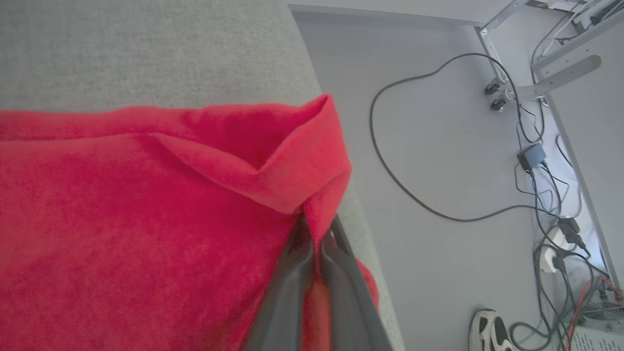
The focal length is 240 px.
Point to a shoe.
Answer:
(489, 331)

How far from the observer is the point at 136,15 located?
0.167 m

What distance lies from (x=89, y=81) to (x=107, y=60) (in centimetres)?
1.9

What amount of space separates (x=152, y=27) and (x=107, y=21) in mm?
28

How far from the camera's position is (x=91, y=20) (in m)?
0.153

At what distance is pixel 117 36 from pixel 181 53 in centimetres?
4.1

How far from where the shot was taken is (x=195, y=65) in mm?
166

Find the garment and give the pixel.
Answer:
(146, 219)

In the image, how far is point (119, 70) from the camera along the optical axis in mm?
147

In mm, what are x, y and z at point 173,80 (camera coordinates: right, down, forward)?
(-92, -62, 158)

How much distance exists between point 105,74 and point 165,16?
6.8 cm

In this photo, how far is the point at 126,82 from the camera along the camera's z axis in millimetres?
146

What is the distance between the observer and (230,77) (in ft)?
0.547

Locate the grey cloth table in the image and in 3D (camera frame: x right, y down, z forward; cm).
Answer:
[146, 49], at (-11.3, -8.5, 15.9)

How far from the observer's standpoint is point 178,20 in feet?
0.583

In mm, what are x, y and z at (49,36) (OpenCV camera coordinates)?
(-166, -86, 139)

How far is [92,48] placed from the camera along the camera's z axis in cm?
14.6
